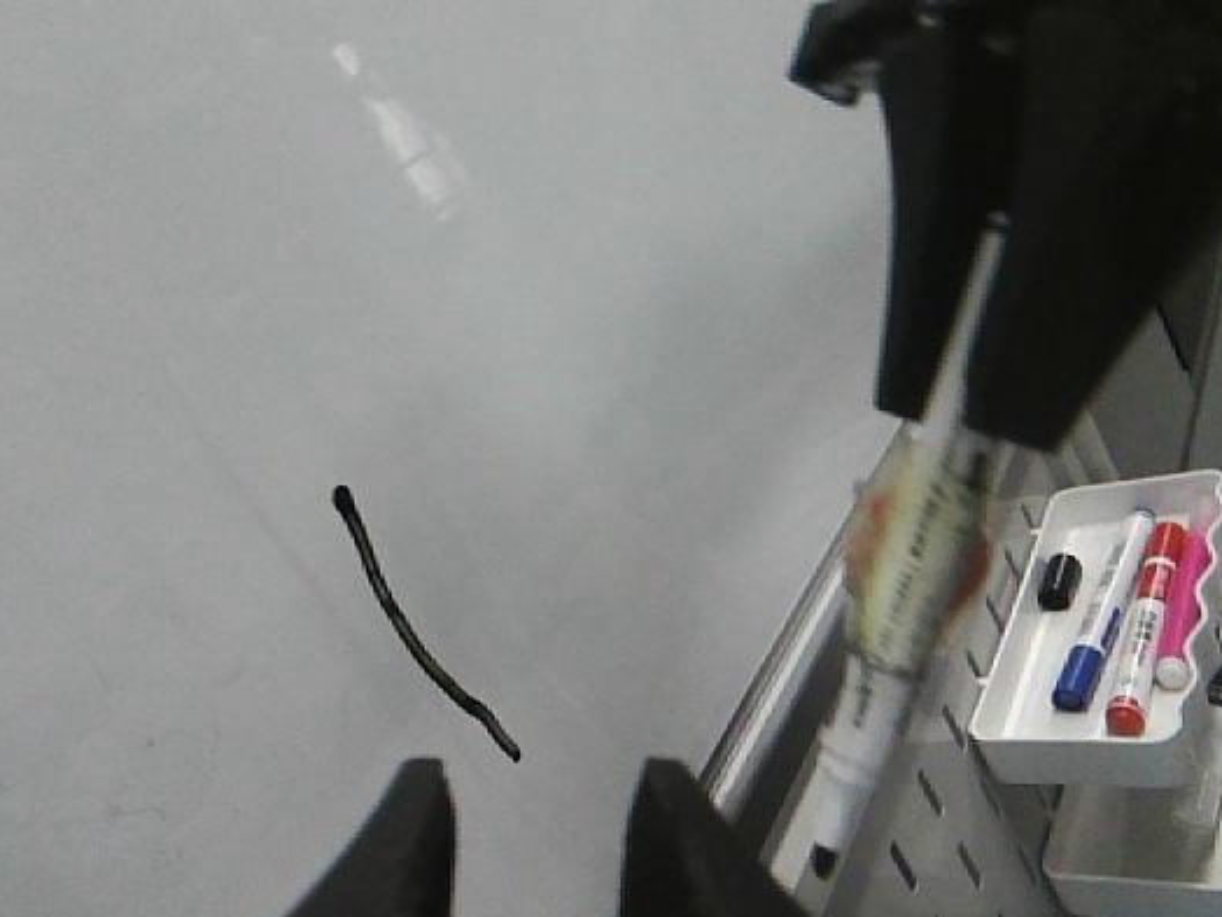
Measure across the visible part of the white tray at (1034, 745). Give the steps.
Actual span ≈ 9.9 cm
Opposite edges: (1015, 606), (1216, 647)
Span in pixels = √((1216 − 1015)² + (647 − 606)²) = 205 px
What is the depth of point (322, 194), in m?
0.303
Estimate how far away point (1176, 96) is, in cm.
18.6
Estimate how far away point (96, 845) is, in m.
0.228
